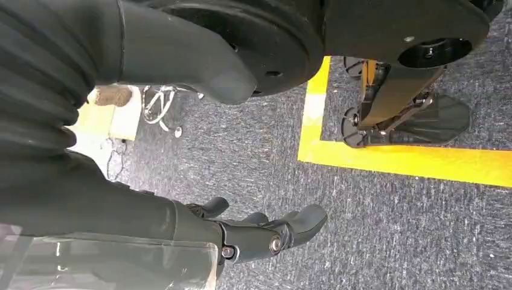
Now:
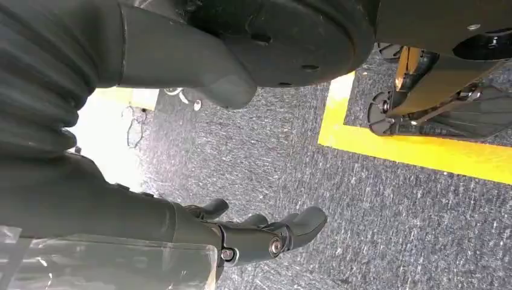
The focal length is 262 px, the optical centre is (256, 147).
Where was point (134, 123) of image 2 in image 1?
[114, 155]
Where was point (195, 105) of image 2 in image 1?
[175, 132]
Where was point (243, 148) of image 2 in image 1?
[225, 171]
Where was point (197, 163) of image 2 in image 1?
[180, 190]
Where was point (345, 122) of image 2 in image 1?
[321, 138]
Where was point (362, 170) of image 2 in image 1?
[341, 182]
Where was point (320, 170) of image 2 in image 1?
[302, 186]
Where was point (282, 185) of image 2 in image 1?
[267, 204]
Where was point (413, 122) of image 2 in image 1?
[382, 133]
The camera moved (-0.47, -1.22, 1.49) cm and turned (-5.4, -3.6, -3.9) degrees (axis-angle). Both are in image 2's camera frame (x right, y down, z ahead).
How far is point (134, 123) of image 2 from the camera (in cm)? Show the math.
Match in image 1: (114, 155)
Lens distortion: small
Corrected for the turn = (114, 155) rotated by (5.4, 3.6, 3.9) degrees = (135, 122)
Parallax in x = 135 - 134 = 1 px, too small to triangulate
Depth by eye: about 164.1 cm
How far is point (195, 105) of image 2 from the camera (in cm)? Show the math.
Match in image 1: (175, 132)
Lens distortion: small
Corrected for the turn = (175, 132) rotated by (5.4, 3.6, 3.9) degrees = (194, 103)
Parallax in y = 103 - 105 = -2 px, too small to triangulate
Depth by eye: about 112.8 cm
